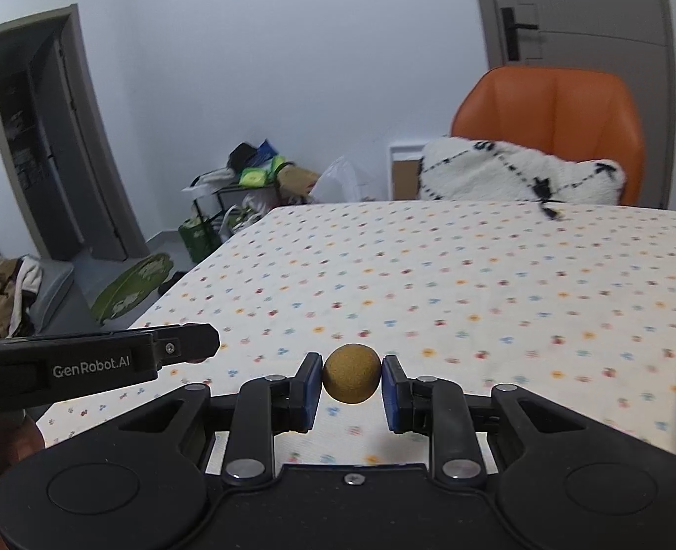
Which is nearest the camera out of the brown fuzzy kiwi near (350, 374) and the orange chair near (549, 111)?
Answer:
brown fuzzy kiwi
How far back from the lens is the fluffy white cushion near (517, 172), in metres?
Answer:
0.674
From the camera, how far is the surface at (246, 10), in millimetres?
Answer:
1465
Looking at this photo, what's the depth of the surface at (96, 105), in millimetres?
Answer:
1935
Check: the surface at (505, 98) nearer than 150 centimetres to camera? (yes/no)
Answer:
yes
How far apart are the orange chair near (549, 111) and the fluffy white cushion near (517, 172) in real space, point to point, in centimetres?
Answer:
20.8
